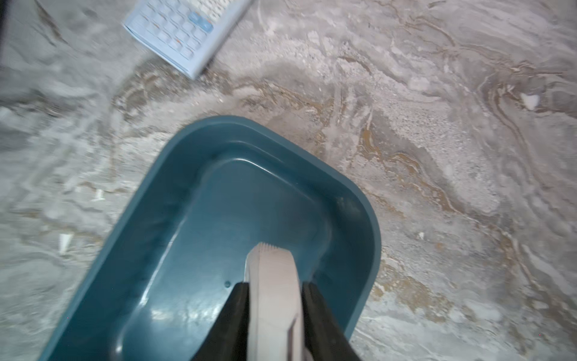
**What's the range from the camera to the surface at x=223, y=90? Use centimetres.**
20.8 cm.

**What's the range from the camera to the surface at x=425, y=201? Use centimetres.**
21.3 cm.

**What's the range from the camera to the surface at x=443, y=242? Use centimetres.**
21.1 cm.

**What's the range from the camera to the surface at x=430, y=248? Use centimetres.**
20.9 cm.

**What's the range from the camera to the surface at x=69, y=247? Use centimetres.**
18.8 cm.

